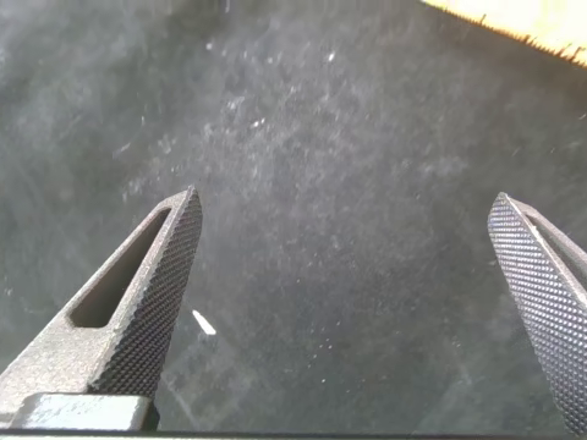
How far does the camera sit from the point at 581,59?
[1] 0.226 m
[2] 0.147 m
[1]

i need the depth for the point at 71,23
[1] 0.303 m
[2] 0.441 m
[2]

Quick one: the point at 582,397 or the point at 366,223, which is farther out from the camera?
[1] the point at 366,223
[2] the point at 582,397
[1]

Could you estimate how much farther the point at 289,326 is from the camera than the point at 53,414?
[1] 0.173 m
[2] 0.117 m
[1]

